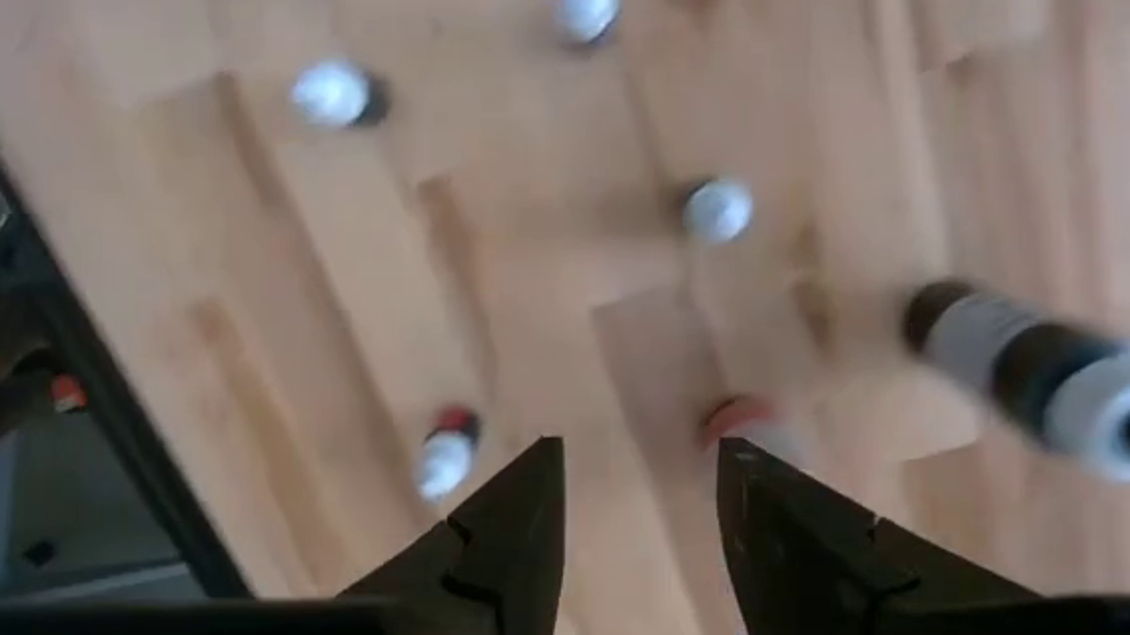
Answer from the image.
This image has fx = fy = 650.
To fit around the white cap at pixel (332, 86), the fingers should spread 2 centimeters.
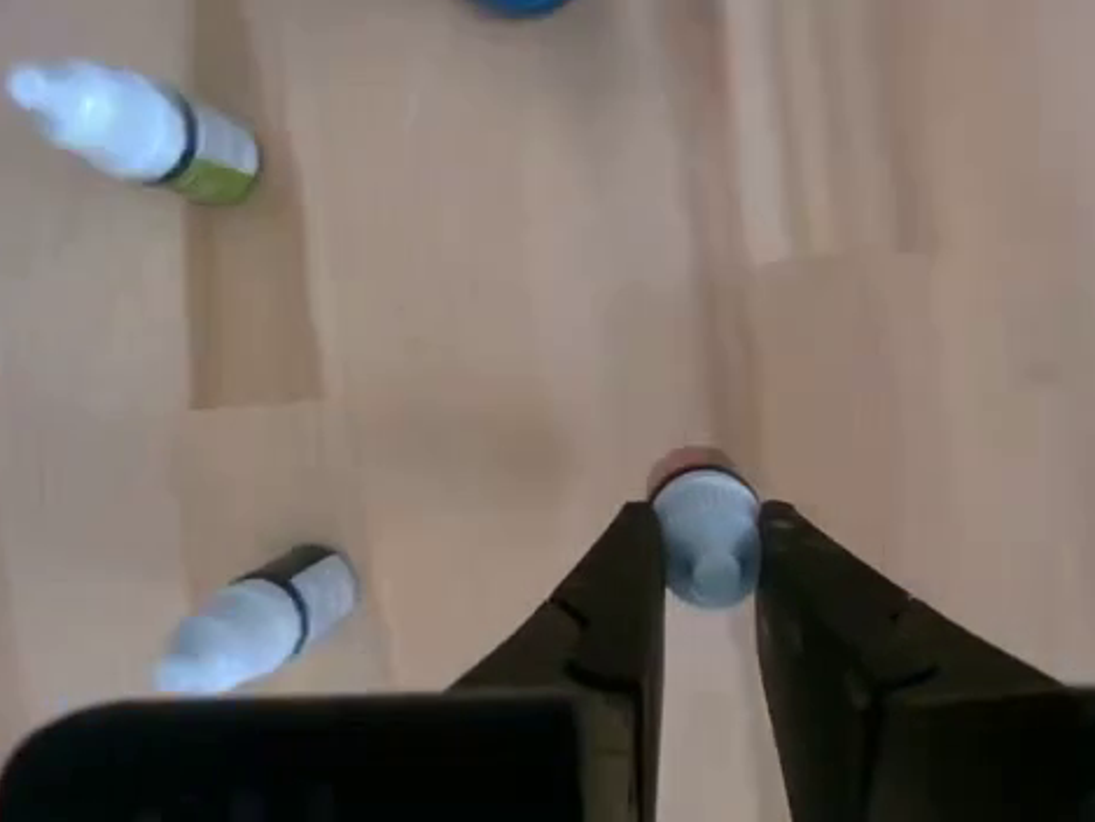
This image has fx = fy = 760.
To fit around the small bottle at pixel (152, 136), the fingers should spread 2 centimeters.
